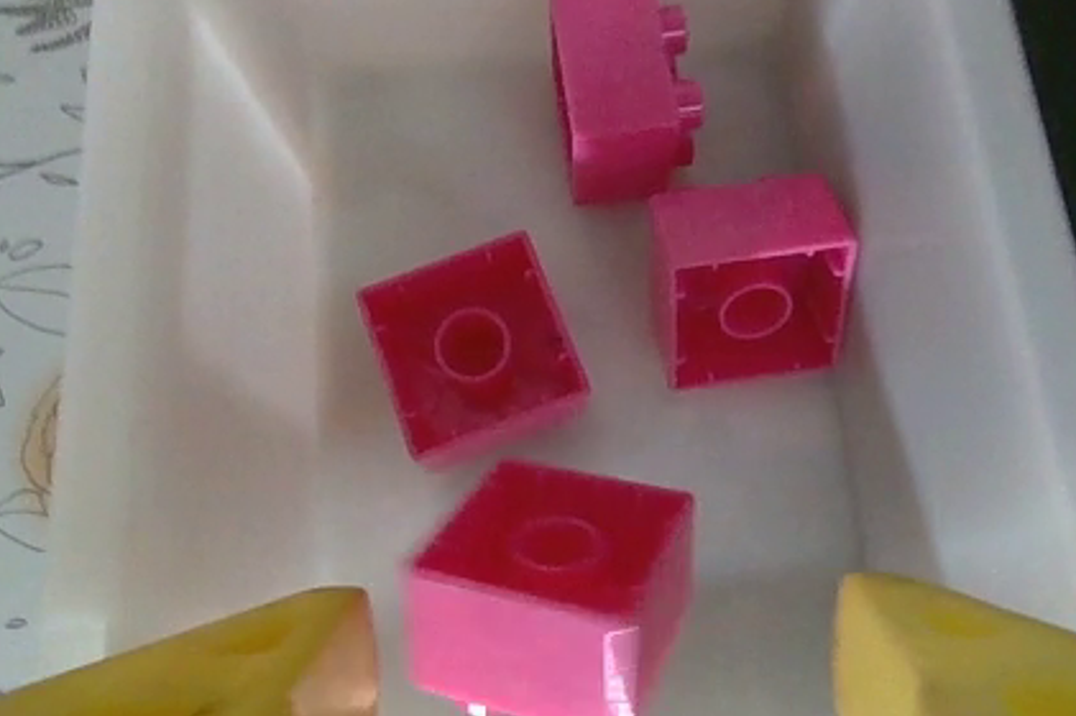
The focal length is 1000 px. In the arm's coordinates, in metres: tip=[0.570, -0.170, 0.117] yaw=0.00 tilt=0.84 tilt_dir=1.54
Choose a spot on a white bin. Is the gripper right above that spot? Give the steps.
White bin: pixel (195, 216)
Going straight down, the gripper lands at: (597, 640)
Error right in the picture ~ -0.053 m
Error up in the picture ~ 0.055 m
Picture right, in the arm's axes = (cos(yaw), sin(yaw)) = (cos(0.00), sin(0.00)) = (1.000, 0.000)
Picture up, in the arm's axes = (-sin(yaw), cos(yaw)) = (0.000, 1.000)
Move = error right * picture right + error up * picture up = -0.053 * (1.000, 0.000) + 0.055 * (0.000, 1.000) = (-0.053, 0.055) m
Goal = tip + move = (0.570, -0.170) + (-0.053, 0.055) = (0.517, -0.115) m
Distance to move = sqrt((-0.053)**2 + 0.055**2) = 0.076 m
Lined up (within 0.02 m)? 0.076 >= 0.02, so no
